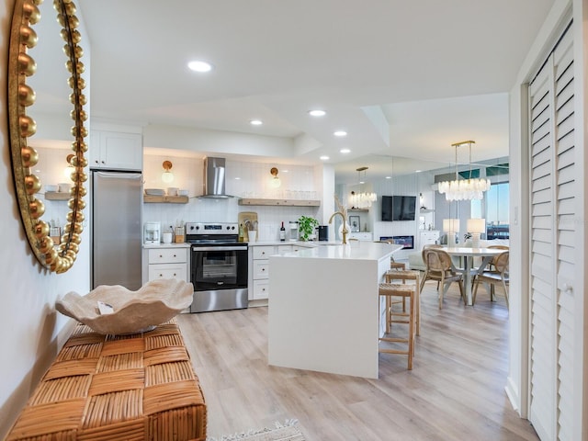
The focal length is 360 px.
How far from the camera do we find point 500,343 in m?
3.44

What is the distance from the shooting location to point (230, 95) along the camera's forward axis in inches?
108

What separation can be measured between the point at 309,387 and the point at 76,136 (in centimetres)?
212

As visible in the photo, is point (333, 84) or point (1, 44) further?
point (333, 84)

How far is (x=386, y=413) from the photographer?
7.12 feet

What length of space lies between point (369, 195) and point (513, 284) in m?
5.15

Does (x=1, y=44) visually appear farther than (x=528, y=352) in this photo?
No

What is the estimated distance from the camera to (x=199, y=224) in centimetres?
495

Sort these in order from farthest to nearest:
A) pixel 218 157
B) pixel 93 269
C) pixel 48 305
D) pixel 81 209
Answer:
pixel 218 157 → pixel 93 269 → pixel 81 209 → pixel 48 305

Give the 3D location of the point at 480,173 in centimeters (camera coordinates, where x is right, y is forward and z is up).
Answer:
(405, 780, 103)

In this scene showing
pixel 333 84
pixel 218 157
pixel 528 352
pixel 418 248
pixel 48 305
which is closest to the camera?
pixel 48 305

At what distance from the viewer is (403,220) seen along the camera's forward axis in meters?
7.93

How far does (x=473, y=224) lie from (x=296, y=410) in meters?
5.43

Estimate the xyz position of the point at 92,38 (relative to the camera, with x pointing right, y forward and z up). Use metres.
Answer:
(-1.03, 1.84, 0.93)

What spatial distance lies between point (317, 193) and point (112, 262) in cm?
315

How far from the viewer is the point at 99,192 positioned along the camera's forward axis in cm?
404

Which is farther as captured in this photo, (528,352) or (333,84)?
(333,84)

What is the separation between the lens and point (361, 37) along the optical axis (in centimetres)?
186

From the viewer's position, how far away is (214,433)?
1970 millimetres

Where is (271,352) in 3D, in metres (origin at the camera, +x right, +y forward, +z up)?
(-0.18, 2.94, -1.08)

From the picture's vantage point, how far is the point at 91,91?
2.65m

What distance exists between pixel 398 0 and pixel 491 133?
4153 millimetres

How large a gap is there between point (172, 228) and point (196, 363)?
8.17 feet
